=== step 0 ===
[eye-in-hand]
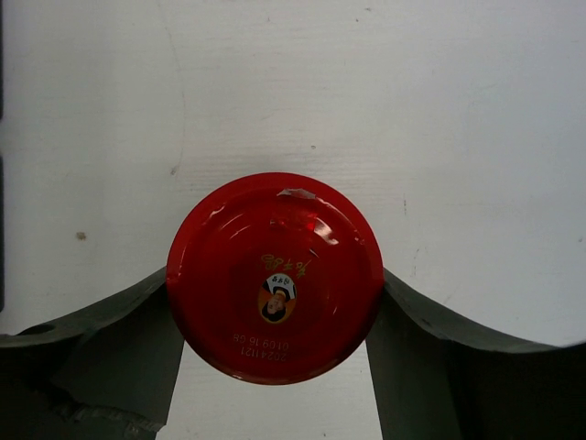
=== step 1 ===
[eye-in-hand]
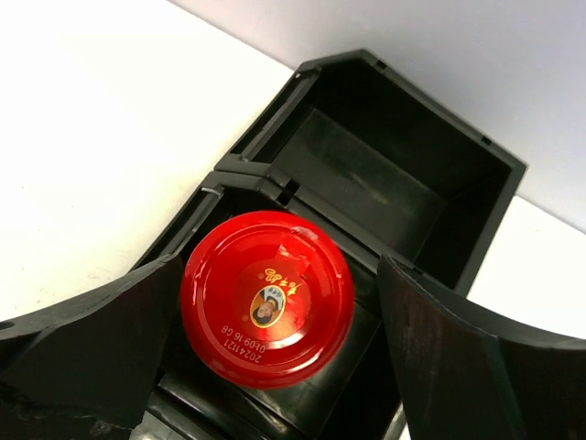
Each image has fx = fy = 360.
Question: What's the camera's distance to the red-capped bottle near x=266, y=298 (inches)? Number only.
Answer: 5.0

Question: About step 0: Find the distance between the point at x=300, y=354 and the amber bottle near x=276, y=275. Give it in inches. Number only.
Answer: 1.0

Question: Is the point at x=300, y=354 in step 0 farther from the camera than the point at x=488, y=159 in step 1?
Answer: No

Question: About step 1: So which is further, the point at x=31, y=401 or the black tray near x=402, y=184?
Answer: black tray near x=402, y=184

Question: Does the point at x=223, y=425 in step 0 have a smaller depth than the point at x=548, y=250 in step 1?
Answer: Yes

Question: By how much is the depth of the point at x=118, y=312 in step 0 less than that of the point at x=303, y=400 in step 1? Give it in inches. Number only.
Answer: 6.6

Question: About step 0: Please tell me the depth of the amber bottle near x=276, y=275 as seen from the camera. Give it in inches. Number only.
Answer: 4.2

